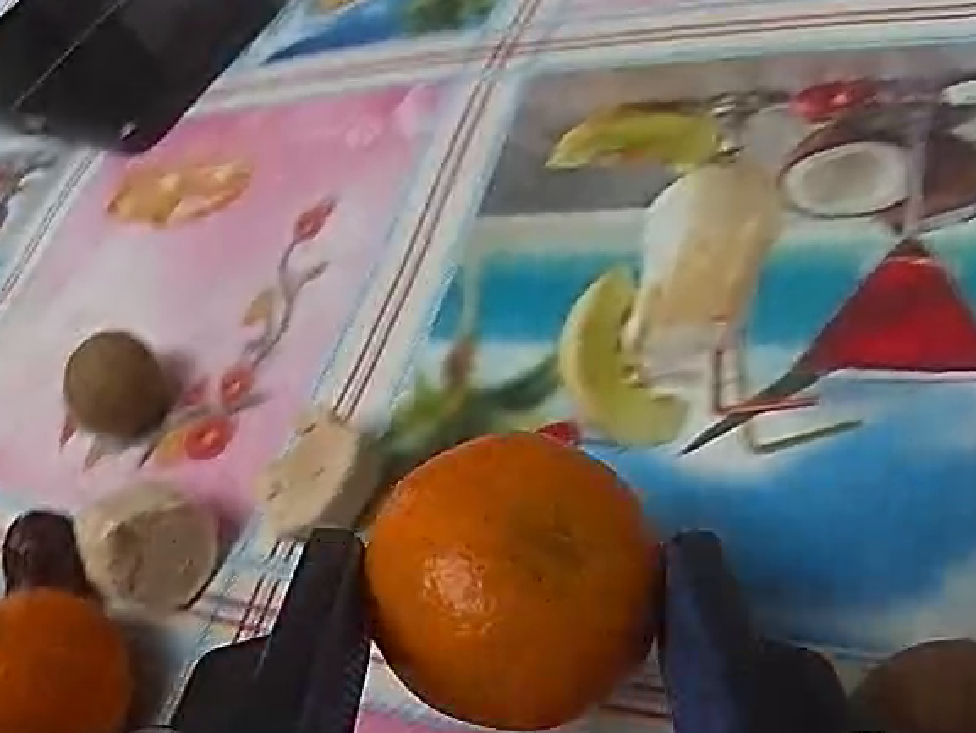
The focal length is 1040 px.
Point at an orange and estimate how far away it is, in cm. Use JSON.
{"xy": [513, 562], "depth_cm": 10.8}
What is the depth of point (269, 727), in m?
0.08
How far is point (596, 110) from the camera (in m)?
0.23
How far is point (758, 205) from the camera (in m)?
0.19
